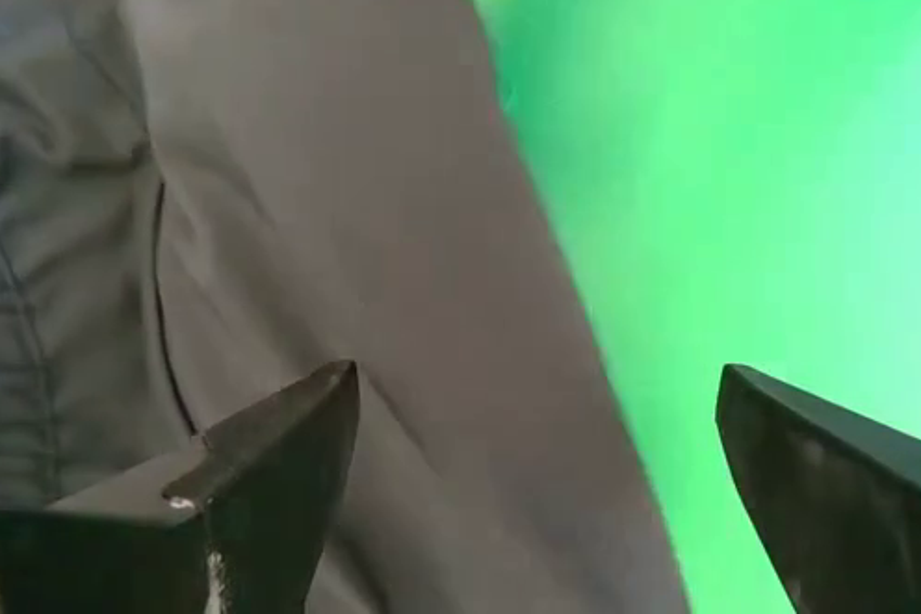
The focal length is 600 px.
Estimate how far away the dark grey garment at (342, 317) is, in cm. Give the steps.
Real span ≈ 10.5 cm
Endpoints: (175, 378), (552, 241)
Span in the image = √((552 − 175)² + (378 − 241)²) = 401 px
Distance = focal length × real span ÷ span in the image = 600 × 10.5 ÷ 401 = 15.7 cm
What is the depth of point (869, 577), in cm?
6.8
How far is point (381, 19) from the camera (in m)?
0.144
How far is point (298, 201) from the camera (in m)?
0.151
